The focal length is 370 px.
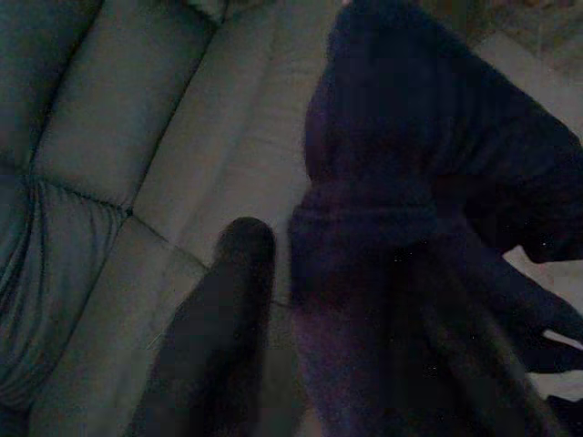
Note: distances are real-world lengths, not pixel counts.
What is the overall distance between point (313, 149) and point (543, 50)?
912 mm

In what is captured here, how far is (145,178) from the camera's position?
2.685ft

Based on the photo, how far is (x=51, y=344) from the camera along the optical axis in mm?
755

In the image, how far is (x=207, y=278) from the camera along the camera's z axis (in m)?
0.070

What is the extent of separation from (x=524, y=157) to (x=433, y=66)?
0.147 feet

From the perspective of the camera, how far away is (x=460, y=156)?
9.4 centimetres

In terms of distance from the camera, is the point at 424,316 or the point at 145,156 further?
the point at 145,156

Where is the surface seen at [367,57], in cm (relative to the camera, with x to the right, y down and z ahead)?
(1.4, -3.3, 7.5)

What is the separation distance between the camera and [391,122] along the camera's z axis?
0.244ft

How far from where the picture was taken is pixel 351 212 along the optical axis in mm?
75

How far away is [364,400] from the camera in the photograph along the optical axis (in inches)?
3.05

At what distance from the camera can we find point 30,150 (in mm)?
780

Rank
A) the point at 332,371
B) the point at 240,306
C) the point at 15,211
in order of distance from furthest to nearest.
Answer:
the point at 15,211 > the point at 332,371 > the point at 240,306

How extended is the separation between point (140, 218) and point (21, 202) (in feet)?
0.831

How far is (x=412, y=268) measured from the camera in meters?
0.072

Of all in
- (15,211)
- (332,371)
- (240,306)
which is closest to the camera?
(240,306)

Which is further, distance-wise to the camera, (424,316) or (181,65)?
(181,65)

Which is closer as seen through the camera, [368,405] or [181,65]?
[368,405]

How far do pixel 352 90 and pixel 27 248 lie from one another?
88.7 cm

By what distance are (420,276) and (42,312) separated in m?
0.890

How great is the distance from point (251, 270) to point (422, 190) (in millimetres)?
41

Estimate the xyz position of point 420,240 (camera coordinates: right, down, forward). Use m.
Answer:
(0.026, 0.005, 0.078)

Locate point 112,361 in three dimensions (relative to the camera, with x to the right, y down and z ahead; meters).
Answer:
(-0.319, 0.249, 0.628)
